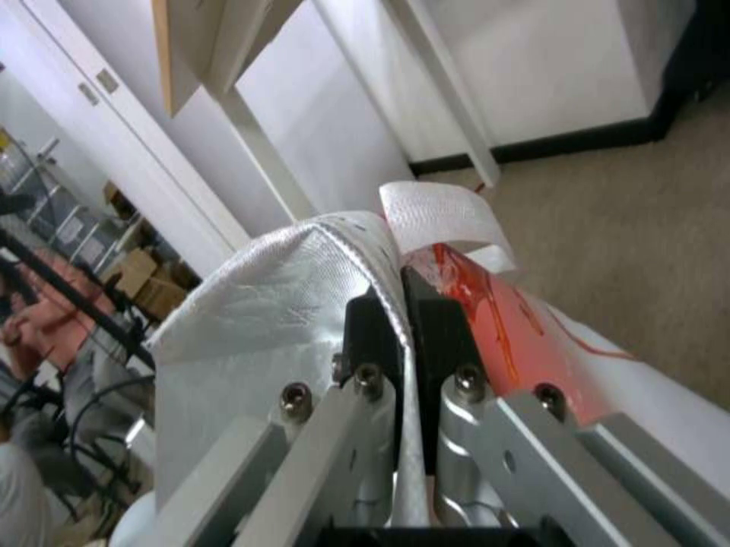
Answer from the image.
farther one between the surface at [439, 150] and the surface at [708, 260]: the surface at [439, 150]
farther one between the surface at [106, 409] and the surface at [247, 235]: the surface at [106, 409]
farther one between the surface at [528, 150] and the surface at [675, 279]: the surface at [528, 150]
